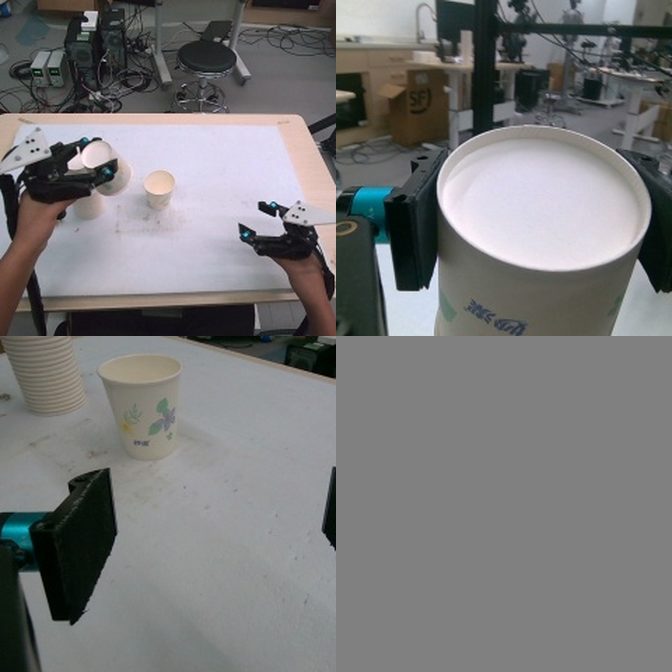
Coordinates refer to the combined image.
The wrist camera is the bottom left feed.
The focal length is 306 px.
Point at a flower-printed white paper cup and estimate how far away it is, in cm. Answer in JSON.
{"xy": [145, 403], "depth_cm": 25.3}
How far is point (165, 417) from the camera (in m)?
0.273
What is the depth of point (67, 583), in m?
0.075
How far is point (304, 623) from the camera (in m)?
0.179
